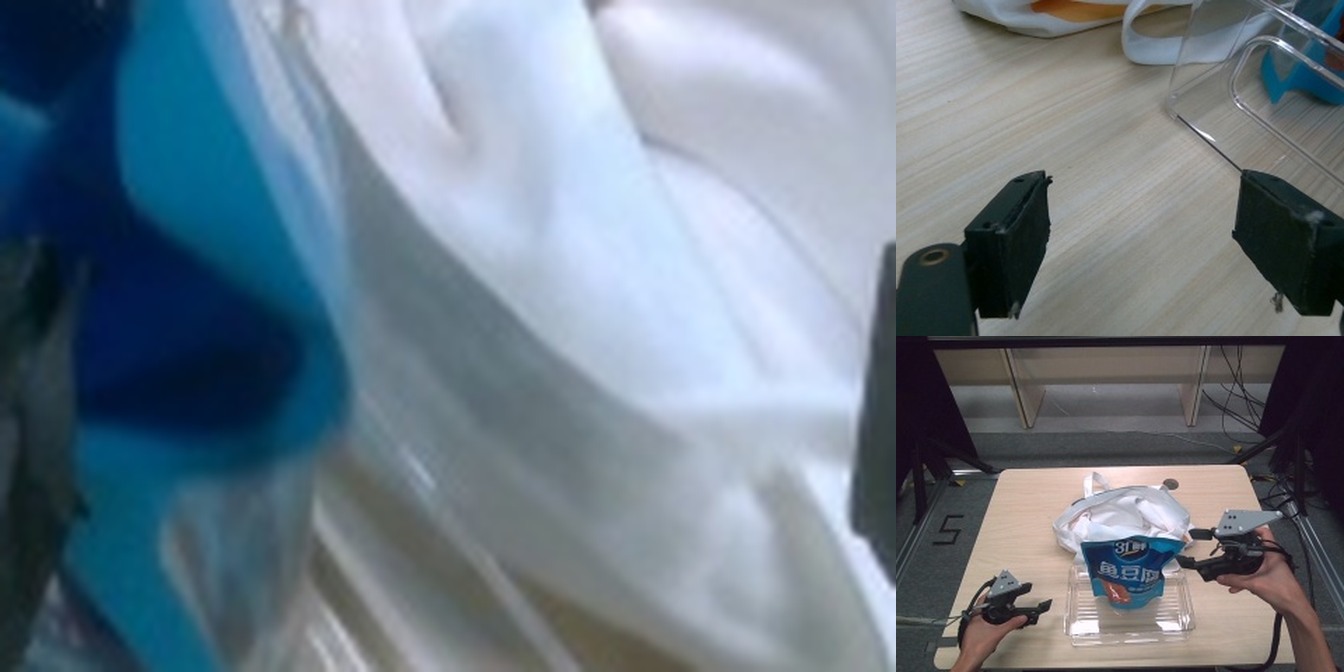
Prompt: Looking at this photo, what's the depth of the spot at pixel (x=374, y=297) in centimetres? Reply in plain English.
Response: I'd estimate 28.4 centimeters.

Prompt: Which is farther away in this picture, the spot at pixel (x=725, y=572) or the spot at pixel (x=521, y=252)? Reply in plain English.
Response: I think the spot at pixel (x=521, y=252).

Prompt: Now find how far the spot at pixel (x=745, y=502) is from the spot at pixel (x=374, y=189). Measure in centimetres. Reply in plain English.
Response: It comes to 9.2 centimeters.

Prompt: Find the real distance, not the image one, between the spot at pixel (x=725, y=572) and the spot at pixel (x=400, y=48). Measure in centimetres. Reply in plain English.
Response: Somewhere around 18.9 centimeters.

